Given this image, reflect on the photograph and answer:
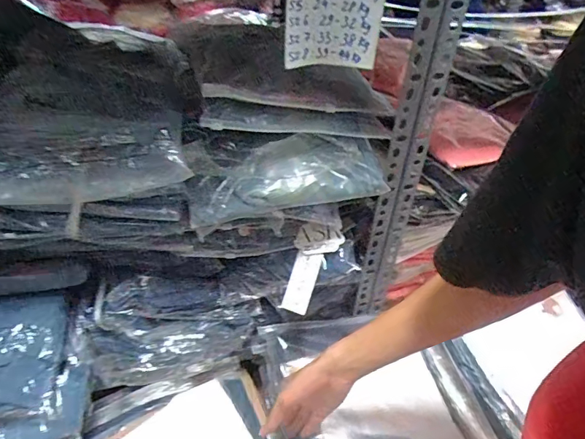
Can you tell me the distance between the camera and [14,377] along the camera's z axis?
57.1 centimetres

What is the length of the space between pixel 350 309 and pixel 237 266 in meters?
0.228

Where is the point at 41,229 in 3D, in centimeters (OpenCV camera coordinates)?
(-30.9, 1.2, 55.3)

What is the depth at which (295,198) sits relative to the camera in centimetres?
55.3

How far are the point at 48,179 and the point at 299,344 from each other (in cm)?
43.4

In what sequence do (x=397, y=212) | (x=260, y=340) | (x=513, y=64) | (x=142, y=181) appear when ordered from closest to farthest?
(x=142, y=181), (x=397, y=212), (x=260, y=340), (x=513, y=64)

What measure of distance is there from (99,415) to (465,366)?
57.8 centimetres

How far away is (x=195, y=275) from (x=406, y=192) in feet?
1.058

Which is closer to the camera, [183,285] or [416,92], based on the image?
[416,92]

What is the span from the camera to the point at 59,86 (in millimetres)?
644

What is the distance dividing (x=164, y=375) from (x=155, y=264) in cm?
17.1

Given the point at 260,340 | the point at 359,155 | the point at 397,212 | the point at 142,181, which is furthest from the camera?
the point at 260,340

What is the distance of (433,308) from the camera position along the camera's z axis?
45.6 centimetres

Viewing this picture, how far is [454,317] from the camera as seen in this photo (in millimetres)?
451

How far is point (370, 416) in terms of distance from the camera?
26.74 inches

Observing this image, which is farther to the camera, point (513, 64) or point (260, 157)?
point (513, 64)

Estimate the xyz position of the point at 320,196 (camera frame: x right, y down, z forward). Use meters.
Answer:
(0.035, -0.029, 0.559)

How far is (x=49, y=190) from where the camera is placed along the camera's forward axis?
488mm

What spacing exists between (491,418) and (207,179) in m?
0.530

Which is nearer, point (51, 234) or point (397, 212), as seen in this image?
point (51, 234)

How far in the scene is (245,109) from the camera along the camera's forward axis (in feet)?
1.690

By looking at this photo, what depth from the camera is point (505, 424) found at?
635 mm

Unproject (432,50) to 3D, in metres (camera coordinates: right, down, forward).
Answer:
(0.155, -0.187, 0.497)
